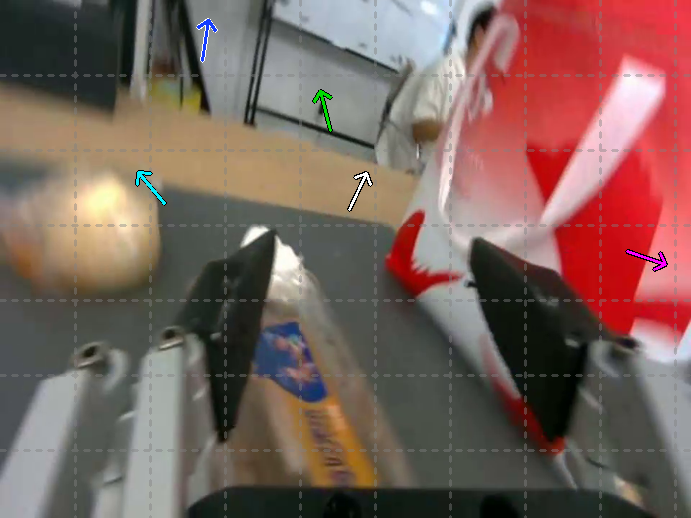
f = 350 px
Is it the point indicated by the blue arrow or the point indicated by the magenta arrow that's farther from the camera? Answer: The point indicated by the blue arrow
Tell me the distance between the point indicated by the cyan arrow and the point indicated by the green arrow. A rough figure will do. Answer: 3200 mm
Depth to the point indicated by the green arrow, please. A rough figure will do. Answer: 3396 mm
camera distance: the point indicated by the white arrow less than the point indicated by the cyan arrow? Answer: No
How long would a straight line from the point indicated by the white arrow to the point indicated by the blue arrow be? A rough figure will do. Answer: 2509 mm
